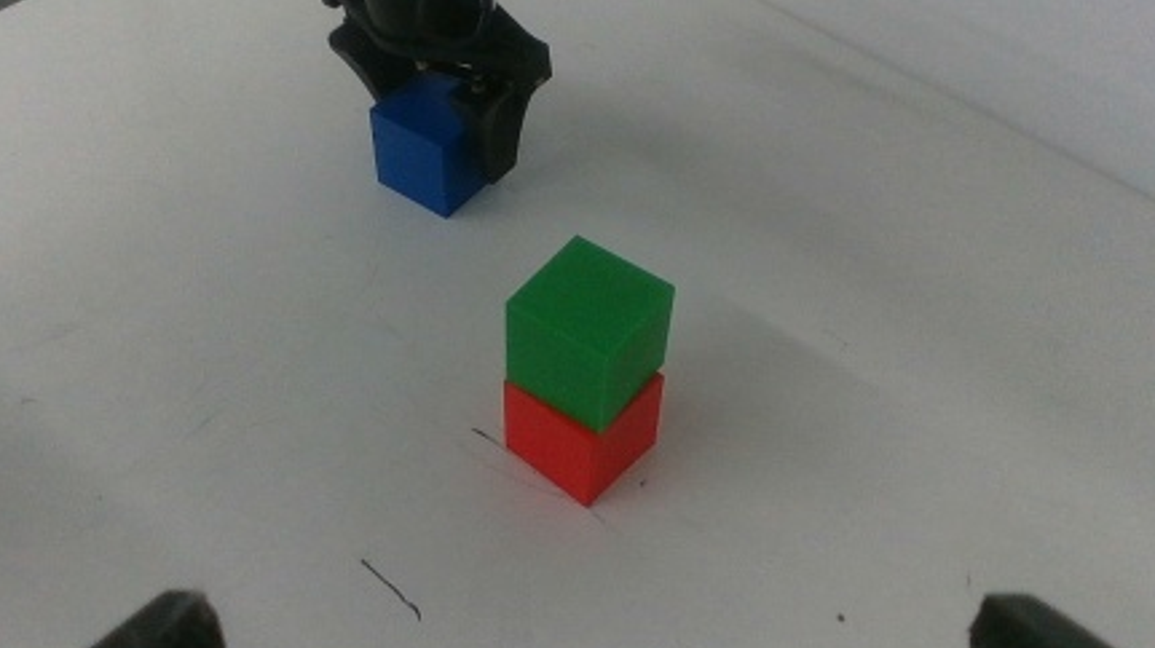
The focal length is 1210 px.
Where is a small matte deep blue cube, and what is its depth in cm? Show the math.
Position in the image: (424, 164)
Endpoints: (406, 86), (441, 216)
Apparent size = √((441 - 406)² + (216 - 86)²) = 135 px
Physical size ≈ 7.1 cm
Depth = focal length · physical size / apparent size = 1210 · 7.1 / 135 = 63.6 cm
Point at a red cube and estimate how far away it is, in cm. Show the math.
Position in the image: (580, 456)
Endpoints: (506, 445), (656, 437)
Apparent size = √((656 - 506)² + (445 - 437)²) = 150 px
Physical size ≈ 6.9 cm
Depth = focal length · physical size / apparent size = 1210 · 6.9 / 150 = 55.7 cm
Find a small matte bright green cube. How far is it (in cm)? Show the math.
Position in the image: (593, 309)
Endpoints: (546, 400), (626, 260)
Apparent size = √((626 - 546)² + (400 - 260)²) = 161 px
Physical size ≈ 6.8 cm
Depth = focal length · physical size / apparent size = 1210 · 6.8 / 161 = 51.1 cm
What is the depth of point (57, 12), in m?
0.783
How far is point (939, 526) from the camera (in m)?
0.539
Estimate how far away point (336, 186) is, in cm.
67.9
